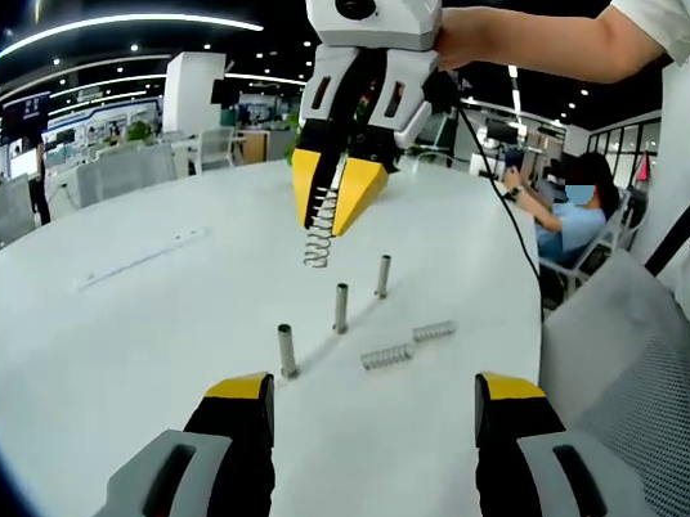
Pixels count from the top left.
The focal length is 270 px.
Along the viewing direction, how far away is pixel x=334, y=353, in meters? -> 0.26
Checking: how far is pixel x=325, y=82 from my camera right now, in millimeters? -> 151
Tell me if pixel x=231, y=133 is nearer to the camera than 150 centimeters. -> no
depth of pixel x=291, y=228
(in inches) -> 21
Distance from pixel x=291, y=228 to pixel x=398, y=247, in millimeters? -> 213
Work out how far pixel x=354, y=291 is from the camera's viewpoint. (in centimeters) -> 36
